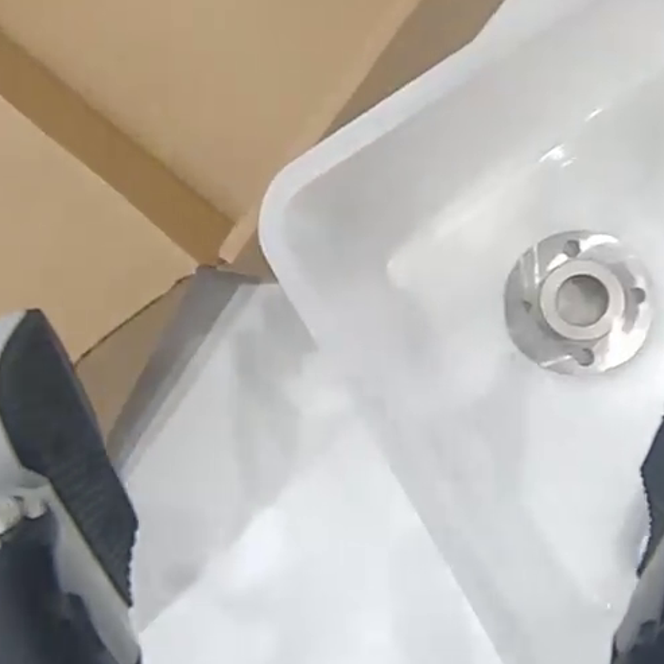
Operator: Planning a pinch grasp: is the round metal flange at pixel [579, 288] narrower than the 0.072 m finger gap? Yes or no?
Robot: Yes
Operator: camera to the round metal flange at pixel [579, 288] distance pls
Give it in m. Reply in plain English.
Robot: Around 0.247 m.
